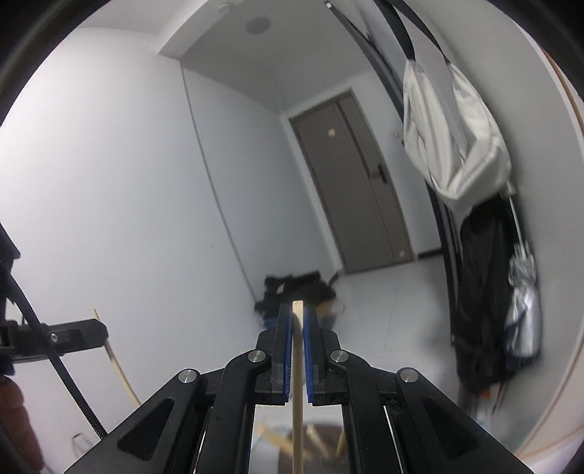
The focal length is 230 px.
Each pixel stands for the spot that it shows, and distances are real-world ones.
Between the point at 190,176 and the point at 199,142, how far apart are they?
308 millimetres

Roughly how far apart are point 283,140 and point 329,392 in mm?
2623

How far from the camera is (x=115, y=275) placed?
74.0 cm

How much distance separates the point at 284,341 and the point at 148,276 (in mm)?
1055

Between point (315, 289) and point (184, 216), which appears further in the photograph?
point (315, 289)

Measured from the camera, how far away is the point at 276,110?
2.343m

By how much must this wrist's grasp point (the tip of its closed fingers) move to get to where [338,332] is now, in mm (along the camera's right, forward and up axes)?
(282, 1367, -522)

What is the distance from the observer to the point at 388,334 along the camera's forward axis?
49.04 inches

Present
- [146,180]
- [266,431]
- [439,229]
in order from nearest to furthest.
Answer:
[266,431], [439,229], [146,180]

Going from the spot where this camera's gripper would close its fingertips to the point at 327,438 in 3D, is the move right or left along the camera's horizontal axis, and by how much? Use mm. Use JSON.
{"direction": "right", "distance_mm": 33}

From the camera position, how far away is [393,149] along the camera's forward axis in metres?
2.008

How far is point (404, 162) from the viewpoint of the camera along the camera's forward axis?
6.560 ft

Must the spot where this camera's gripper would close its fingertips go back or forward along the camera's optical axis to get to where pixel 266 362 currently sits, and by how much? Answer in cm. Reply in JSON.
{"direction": "back", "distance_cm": 5.4}

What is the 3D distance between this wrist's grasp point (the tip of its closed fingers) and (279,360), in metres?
0.053

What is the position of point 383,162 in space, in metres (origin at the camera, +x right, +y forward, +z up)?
(0.895, 2.110, 0.949)

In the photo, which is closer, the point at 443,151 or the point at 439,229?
the point at 443,151

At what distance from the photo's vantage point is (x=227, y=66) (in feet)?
5.500

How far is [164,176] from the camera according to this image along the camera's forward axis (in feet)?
3.397

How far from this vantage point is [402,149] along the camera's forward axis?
6.457 feet

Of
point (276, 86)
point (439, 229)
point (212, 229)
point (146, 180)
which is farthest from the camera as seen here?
point (276, 86)

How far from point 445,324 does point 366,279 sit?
124.5cm

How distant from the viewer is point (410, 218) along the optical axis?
2.161m

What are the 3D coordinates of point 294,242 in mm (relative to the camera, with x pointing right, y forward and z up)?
(-34, 2048, 99)

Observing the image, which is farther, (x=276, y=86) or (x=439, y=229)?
(x=276, y=86)

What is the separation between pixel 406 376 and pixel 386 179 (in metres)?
2.412

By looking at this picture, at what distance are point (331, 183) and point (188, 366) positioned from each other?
88.36 inches

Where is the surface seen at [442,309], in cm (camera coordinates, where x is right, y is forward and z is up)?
(93.7, 121.7, -36.4)
